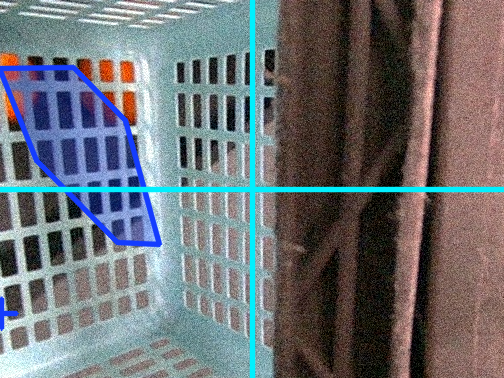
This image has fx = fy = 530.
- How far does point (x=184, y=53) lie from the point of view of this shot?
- About 13.7 in
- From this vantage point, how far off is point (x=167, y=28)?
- About 13.4 in
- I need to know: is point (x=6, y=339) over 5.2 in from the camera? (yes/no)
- Yes
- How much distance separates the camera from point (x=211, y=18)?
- About 12.5 in
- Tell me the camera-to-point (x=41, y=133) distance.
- About 13.0 in
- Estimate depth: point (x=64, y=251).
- About 13.5 in
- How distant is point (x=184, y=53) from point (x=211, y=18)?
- About 1.5 in
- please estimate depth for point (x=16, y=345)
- About 13.0 in
